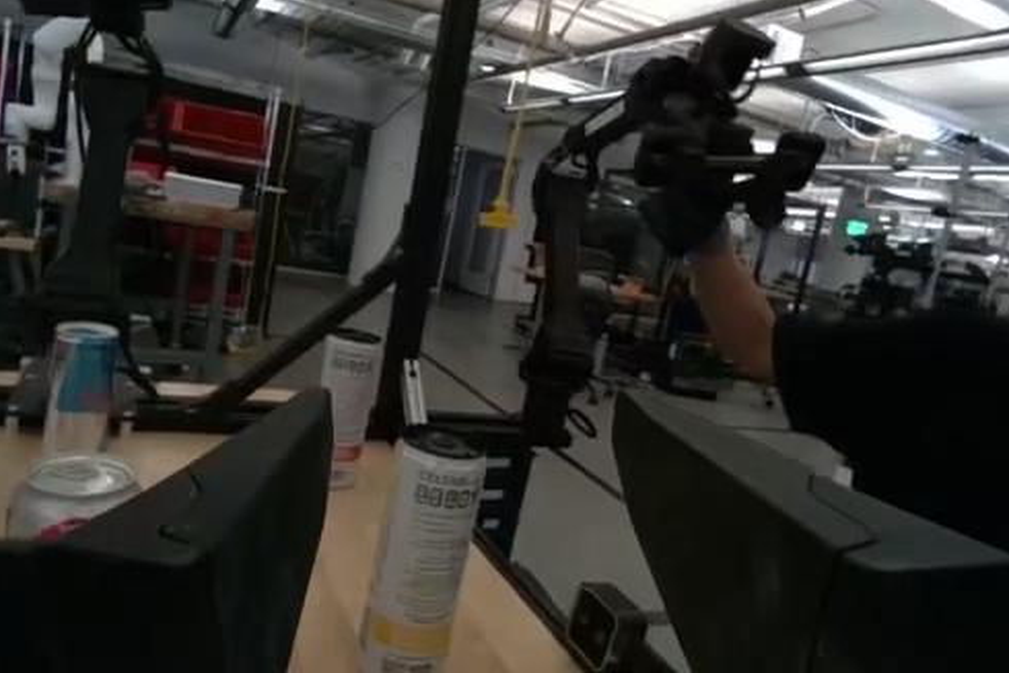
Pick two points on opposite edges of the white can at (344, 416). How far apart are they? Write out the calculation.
Real size ≈ 16.0 cm
Edges: (335, 487), (356, 332)
Size in pixels = √((356 - 335)² + (487 - 332)²) = 156 px
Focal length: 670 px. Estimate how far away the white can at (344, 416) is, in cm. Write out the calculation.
Distance = focal length × real size / size in pixels = 670 × 16.0 / 156 = 68.7 cm
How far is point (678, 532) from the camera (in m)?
0.09
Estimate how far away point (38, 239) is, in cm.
270.8
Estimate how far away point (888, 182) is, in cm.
430.9
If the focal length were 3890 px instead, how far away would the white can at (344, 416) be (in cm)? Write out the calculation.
Distance = focal length × real size / size in pixels = 3890 × 16.0 / 156 = 399.0 cm
